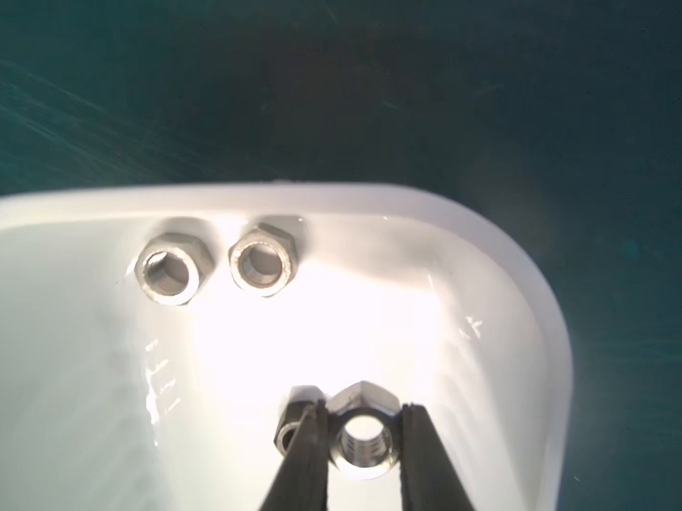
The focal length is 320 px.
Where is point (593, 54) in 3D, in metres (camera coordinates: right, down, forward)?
(0.095, -0.070, 0.117)

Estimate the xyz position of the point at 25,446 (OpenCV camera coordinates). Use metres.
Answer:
(-0.102, 0.058, 0.106)

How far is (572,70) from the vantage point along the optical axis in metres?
0.118

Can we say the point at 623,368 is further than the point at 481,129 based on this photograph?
Yes

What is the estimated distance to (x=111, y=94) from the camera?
0.122 metres

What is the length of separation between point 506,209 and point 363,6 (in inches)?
3.55

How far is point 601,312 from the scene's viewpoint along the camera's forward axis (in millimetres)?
140

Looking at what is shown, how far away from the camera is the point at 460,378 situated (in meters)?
0.139

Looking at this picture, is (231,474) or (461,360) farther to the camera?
(231,474)

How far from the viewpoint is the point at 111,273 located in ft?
0.426

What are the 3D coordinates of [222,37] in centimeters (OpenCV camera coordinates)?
(-4.2, -7.3, 11.7)

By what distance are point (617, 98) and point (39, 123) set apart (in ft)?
0.724

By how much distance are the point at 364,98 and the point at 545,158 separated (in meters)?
0.075

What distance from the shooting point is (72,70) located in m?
0.120

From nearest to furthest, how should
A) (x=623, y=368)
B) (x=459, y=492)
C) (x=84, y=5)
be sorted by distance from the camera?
(x=459, y=492) → (x=84, y=5) → (x=623, y=368)

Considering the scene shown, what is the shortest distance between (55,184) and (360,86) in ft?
0.409

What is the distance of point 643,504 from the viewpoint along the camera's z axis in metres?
0.165

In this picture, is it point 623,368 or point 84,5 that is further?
point 623,368

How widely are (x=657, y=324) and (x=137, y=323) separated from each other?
23.0 centimetres

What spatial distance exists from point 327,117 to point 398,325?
84 mm

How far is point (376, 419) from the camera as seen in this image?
87mm

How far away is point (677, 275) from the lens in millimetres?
136

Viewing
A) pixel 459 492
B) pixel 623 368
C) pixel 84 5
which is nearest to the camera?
pixel 459 492
